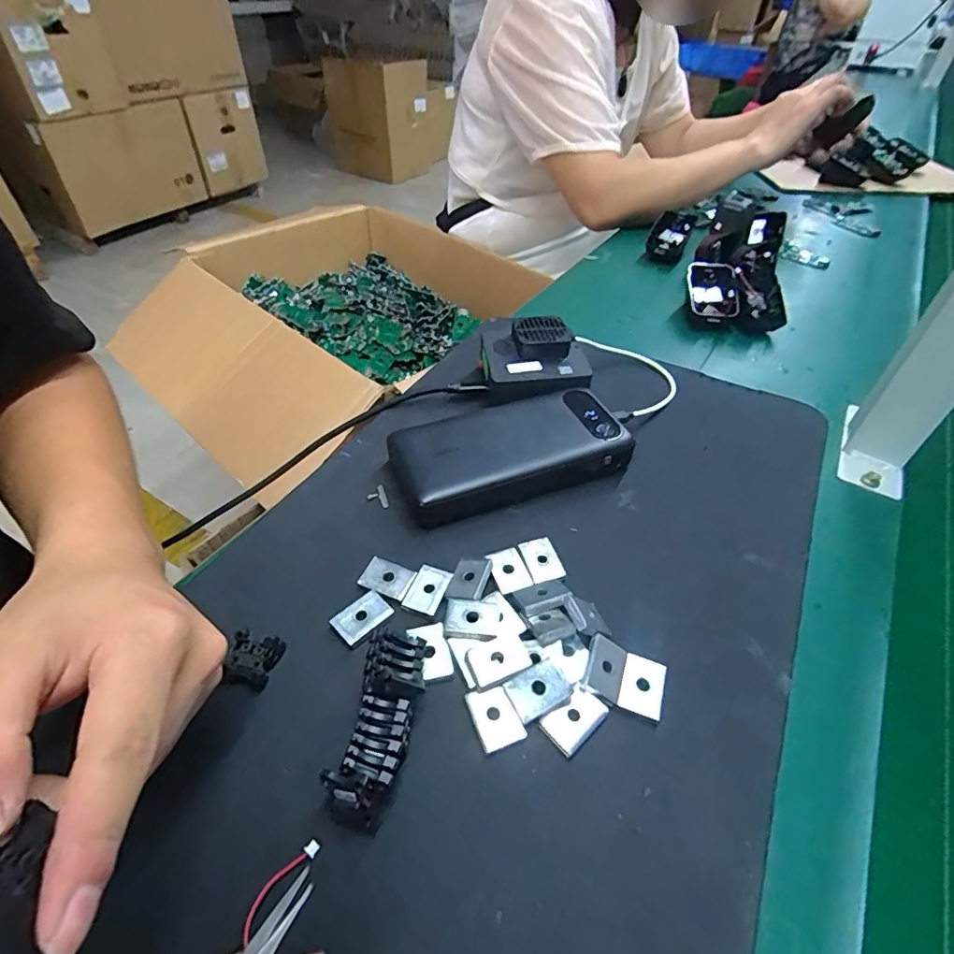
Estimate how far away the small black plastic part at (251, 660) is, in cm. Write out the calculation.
Opposite edges: (272, 635), (256, 692)
Actual size ≈ 2.9 cm
Size in pixels = √((272 − 256)² + (692 − 635)²) = 59 px
Focal length ≈ 520 px
Distance from the camera = focal length × actual size / size in pixels = 520 × 2.9 / 59 = 25.6 cm
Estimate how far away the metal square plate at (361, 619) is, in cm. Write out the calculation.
Opposite edges: (338, 636), (384, 599)
Actual size ≈ 3.1 cm
Size in pixels = √((384 − 338)² + (636 − 599)²) = 59 px
Distance from the camera = focal length × actual size / size in pixels = 520 × 3.1 / 59 = 27.3 cm
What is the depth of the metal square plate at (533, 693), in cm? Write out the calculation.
Opposite edges: (513, 707), (564, 675)
Actual size ≈ 2.8 cm
Size in pixels = √((564 − 513)² + (707 − 675)²) = 60 px
Distance from the camera = focal length × actual size / size in pixels = 520 × 2.8 / 60 = 24.3 cm
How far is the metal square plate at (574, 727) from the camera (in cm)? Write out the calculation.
Opposite edges: (552, 743), (598, 698)
Actual size ≈ 2.9 cm
Size in pixels = √((598 − 552)² + (743 − 698)²) = 64 px
Distance from the camera = focal length × actual size / size in pixels = 520 × 2.9 / 64 = 23.6 cm
